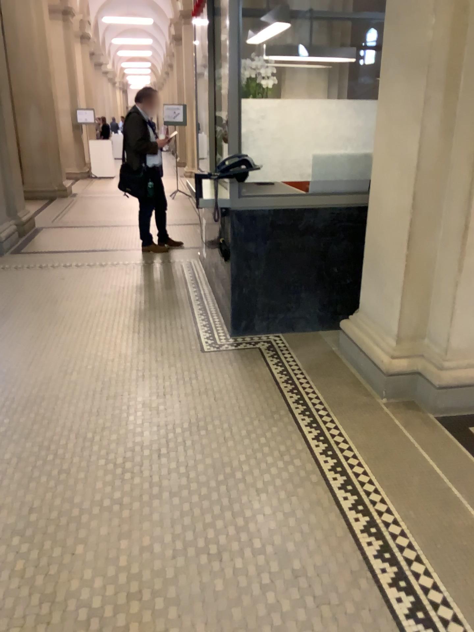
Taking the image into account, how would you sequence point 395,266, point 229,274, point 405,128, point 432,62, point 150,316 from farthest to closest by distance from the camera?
point 150,316 > point 229,274 > point 395,266 > point 405,128 > point 432,62

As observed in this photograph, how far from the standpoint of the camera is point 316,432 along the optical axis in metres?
2.60

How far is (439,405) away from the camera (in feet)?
8.94

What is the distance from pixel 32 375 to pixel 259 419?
1.47 metres

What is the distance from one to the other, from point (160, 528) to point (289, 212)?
2259 mm

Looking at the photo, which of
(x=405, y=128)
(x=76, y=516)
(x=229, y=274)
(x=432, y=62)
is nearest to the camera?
(x=76, y=516)

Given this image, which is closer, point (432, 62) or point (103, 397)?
point (432, 62)

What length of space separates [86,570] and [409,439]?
1565 mm

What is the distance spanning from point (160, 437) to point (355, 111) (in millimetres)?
2413

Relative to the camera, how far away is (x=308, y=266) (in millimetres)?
3697

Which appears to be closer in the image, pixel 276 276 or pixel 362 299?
pixel 362 299

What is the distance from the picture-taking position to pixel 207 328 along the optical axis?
3.89 metres

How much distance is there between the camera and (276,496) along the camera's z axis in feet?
7.08

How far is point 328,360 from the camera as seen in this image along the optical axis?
341 centimetres

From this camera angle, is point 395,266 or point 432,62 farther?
point 395,266

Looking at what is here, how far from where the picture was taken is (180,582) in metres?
1.75

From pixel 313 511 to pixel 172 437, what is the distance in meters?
0.82

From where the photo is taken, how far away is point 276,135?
3.39m

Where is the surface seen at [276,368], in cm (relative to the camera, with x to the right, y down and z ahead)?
(24, 34, 331)

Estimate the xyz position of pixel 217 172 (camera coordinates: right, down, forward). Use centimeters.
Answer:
(-13, -87, 320)

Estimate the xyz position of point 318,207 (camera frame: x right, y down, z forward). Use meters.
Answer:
(0.55, -0.73, 3.57)

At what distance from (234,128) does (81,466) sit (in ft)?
7.38

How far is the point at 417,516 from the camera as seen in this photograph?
2033 millimetres
